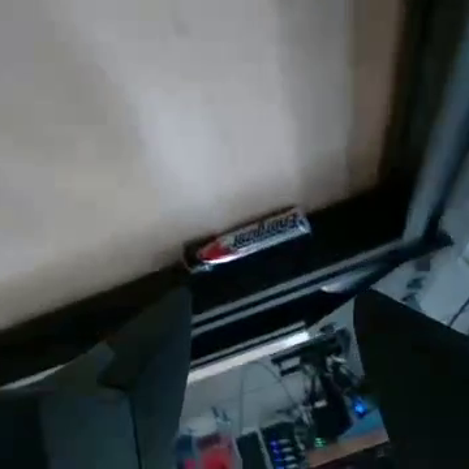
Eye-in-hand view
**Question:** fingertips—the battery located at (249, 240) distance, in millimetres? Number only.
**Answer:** 39

